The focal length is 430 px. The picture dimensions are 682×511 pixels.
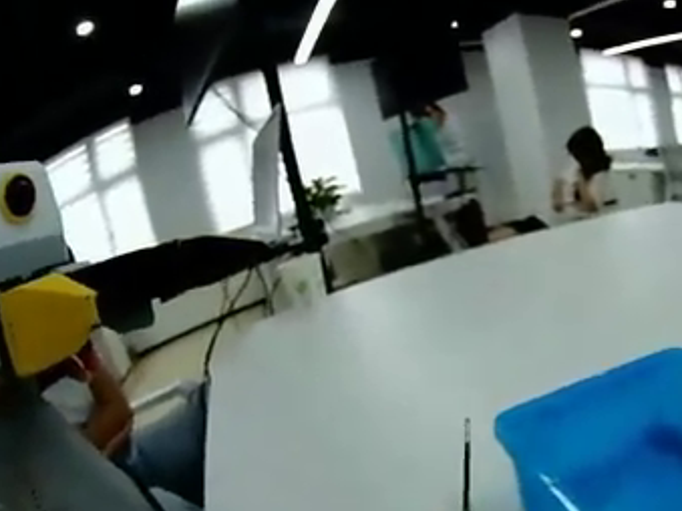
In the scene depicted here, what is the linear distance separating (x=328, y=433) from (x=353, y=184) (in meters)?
4.38

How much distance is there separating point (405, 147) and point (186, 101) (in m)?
1.12

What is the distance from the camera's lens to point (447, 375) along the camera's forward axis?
0.33 m

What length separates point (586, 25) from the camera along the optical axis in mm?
3946

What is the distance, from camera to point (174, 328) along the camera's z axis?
430.3 cm

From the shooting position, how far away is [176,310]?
429.6 centimetres

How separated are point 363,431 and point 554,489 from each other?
189mm

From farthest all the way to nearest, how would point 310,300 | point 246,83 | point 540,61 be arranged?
1. point 246,83
2. point 540,61
3. point 310,300

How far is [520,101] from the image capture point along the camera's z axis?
12.482 ft

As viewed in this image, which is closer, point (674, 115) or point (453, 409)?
point (453, 409)

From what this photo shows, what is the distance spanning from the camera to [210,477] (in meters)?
0.29

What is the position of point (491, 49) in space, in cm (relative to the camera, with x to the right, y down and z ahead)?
(139.8, -230.5, 401.7)

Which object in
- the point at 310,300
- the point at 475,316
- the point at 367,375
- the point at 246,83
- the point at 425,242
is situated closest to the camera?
the point at 367,375

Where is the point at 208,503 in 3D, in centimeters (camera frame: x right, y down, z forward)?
(-10.5, 16.3, 25.5)

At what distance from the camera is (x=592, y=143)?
183.1 centimetres

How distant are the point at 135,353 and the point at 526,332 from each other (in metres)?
4.66

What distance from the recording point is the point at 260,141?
3.095 feet

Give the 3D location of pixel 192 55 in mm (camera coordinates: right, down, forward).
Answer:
(-375, -483, 889)

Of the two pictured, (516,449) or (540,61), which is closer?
(516,449)

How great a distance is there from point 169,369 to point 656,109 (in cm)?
658.2

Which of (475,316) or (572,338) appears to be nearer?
(572,338)

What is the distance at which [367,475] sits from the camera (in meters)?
0.24

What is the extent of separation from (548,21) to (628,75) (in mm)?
1959
